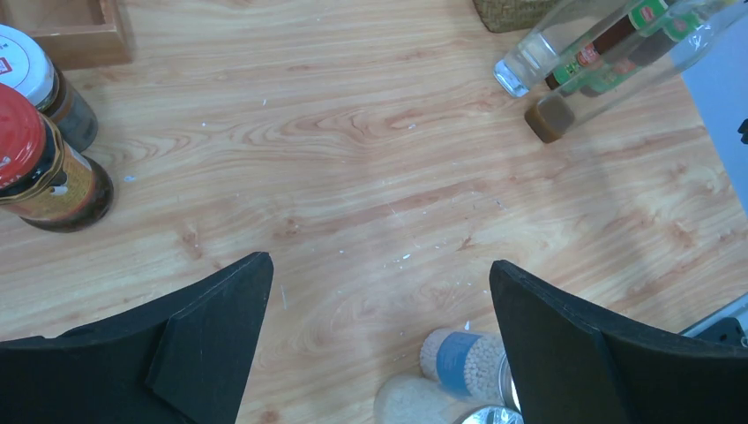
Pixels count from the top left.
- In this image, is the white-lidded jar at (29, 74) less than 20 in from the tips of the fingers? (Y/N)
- Y
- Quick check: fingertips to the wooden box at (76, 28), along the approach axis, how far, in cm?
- The wooden box at (76, 28) is 22.9 cm ahead.
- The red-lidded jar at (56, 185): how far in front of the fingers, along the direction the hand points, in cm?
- Still 8.6 cm.
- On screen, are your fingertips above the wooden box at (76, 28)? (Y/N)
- N.
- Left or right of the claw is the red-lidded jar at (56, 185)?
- Left, no doubt.
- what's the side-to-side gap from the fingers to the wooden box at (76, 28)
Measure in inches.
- Estimate: 10.0 in to the left.
